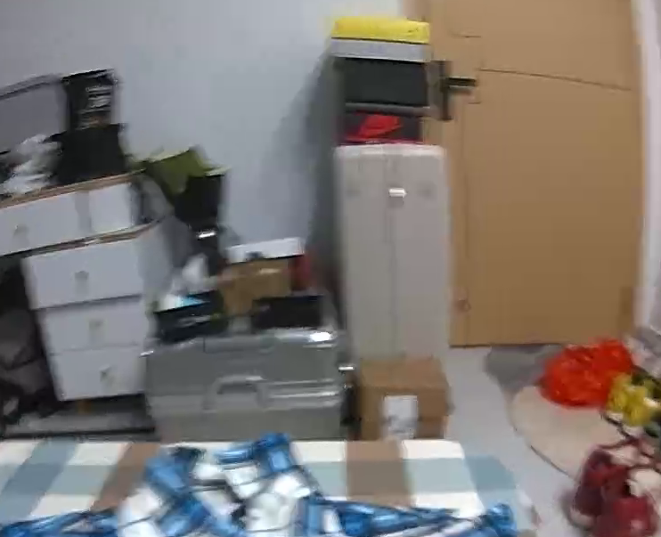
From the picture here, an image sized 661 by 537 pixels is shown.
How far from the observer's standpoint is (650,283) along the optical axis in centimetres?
188.7

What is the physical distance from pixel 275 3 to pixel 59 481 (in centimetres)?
161.1

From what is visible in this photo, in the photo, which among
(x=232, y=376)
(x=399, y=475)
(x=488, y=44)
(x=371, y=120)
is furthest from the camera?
(x=488, y=44)

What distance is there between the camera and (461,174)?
5.946 feet

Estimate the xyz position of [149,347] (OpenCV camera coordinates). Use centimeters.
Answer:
(-41.5, 17.4, 120.9)

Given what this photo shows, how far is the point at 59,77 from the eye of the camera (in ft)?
5.24

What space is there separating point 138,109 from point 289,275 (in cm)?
82.7

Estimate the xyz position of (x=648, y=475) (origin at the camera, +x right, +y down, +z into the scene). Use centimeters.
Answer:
(66.2, 36.8, 93.1)

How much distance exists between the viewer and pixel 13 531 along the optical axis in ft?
1.21

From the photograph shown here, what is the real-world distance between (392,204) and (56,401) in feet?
3.69

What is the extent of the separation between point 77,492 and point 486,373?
57.47 inches

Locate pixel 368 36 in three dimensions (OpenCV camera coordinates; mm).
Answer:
(110, -609, 1344)

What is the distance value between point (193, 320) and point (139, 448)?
644mm

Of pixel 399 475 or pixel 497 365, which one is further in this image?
pixel 497 365

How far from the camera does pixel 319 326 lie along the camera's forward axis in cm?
121.5

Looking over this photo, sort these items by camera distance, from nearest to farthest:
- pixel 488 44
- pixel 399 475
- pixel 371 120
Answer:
pixel 399 475 < pixel 371 120 < pixel 488 44

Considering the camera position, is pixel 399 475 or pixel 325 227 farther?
pixel 325 227

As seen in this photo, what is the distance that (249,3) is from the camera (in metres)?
1.65

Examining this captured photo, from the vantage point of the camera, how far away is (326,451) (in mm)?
541

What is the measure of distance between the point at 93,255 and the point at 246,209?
590 millimetres

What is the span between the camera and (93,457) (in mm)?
530

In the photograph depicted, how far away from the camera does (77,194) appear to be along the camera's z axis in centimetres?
131.2

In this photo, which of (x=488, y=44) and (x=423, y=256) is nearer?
(x=423, y=256)
